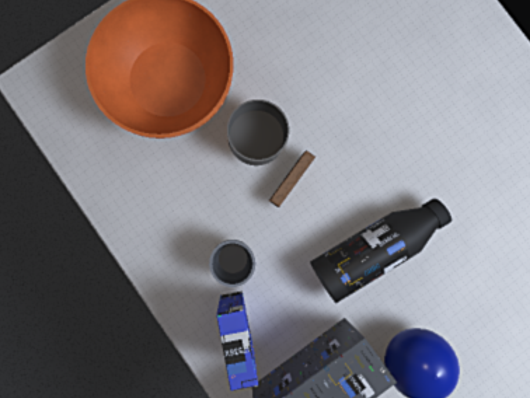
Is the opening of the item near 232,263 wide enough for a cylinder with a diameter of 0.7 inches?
yes
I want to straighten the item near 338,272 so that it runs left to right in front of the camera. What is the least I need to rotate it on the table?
31 degrees
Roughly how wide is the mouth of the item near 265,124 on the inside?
2.3 inches
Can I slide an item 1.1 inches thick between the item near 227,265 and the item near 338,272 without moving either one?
yes
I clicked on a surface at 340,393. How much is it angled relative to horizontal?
0 degrees
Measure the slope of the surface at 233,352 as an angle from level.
0 degrees
